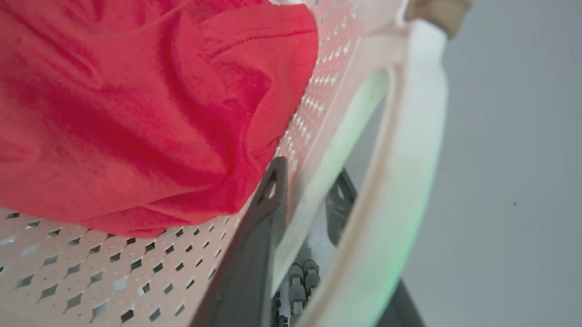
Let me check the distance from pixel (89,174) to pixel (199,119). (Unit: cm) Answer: Between pixel (89,174) and pixel (199,119), the distance is 6.9 cm.
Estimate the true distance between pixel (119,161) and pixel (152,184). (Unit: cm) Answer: The 3D distance between pixel (119,161) and pixel (152,184) comes to 2.3 cm.
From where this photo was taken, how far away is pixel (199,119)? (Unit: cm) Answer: The image puts pixel (199,119) at a depth of 17.5 cm.
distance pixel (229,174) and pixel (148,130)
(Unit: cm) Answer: The actual distance between pixel (229,174) and pixel (148,130) is close to 5.7 cm.
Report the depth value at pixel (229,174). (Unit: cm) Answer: The distance between the lens and pixel (229,174) is 19.0 cm.
